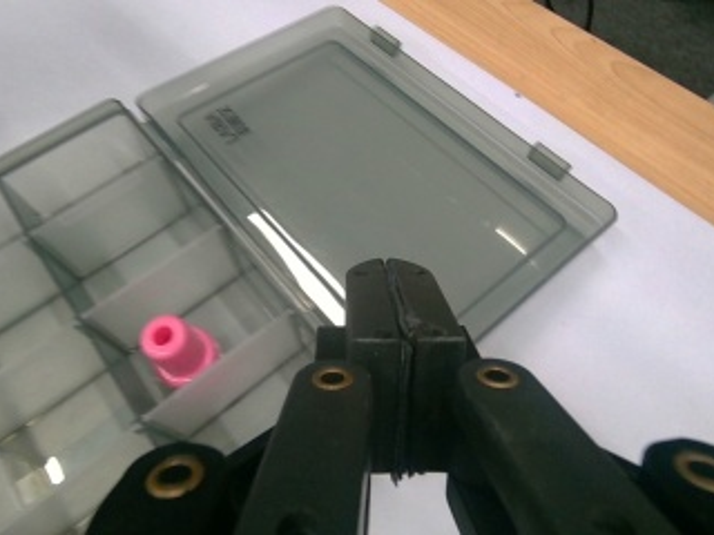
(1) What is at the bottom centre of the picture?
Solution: It is a black gripper with its jaws closed.
(2) Is the pink cylinder seen at (x=175, y=344) nearer to the point the photo was taken from than the lid seen at (x=373, y=154)? Return a boolean.
Solution: True
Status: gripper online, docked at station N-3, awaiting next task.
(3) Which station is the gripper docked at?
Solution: Station N-3
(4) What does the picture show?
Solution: A black gripper is in front of an open, see-through grey compartment box with a pink object inside, on a white surface.
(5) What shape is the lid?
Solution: The lid is a flat rectangle with rounded corners.
